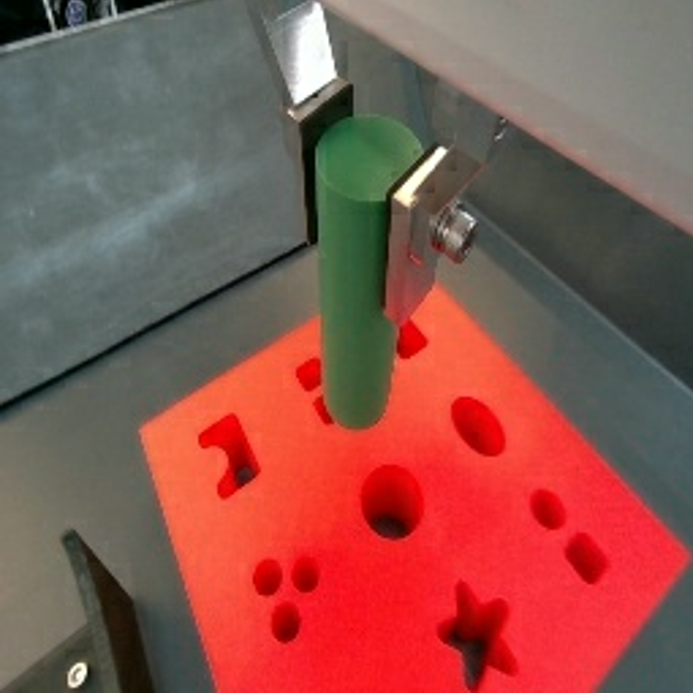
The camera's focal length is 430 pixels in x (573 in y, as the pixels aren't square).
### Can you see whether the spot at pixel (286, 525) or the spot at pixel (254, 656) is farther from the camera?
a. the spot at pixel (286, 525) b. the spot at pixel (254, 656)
a.

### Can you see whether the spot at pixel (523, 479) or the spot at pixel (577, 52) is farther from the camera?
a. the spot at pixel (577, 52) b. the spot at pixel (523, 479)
b.

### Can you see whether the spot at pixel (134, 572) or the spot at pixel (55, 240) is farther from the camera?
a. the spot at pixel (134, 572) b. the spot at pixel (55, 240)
b.

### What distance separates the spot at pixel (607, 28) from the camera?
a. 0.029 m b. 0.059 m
b.

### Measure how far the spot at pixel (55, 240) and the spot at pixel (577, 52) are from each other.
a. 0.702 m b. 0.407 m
b.

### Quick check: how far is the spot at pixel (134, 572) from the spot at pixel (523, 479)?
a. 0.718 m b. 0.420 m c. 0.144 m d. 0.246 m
d.

